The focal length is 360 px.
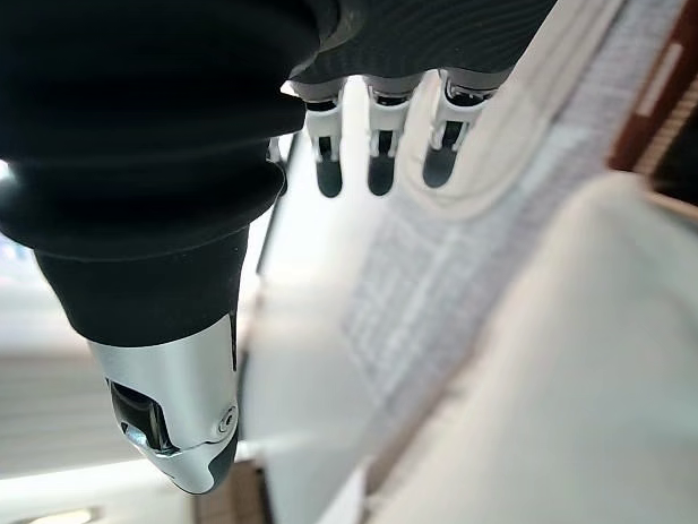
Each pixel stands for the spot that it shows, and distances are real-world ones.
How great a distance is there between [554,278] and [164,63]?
38.1cm

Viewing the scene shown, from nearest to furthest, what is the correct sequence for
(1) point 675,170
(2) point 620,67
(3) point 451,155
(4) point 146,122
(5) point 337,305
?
(4) point 146,122, (3) point 451,155, (1) point 675,170, (2) point 620,67, (5) point 337,305

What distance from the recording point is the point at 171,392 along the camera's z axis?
8.1 cm

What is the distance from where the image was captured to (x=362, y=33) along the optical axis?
8.0cm

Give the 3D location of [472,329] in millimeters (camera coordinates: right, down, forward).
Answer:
(262, 145, 762)

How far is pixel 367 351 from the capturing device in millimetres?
1089

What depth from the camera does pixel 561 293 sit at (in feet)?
1.11

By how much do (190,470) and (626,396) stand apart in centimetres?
28.7

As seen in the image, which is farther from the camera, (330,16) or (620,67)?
(620,67)

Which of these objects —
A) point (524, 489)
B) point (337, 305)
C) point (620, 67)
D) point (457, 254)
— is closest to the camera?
point (524, 489)

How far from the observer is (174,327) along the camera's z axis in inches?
2.84

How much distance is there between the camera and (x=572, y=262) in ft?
1.16

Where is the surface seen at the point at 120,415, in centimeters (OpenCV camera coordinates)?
(-5.9, 4.0, 8.7)

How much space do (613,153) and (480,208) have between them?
12.04 inches

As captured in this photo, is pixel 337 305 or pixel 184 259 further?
pixel 337 305

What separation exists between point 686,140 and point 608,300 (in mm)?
174

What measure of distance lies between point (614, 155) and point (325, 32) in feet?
1.78

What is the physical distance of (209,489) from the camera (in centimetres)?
11.1

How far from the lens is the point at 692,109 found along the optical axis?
1.113 ft

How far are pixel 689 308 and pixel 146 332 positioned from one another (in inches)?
14.90

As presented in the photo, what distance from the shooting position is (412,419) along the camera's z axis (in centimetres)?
59.6

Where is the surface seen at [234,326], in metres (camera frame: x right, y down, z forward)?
(-0.030, 0.017, 0.090)

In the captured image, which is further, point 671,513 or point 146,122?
point 671,513
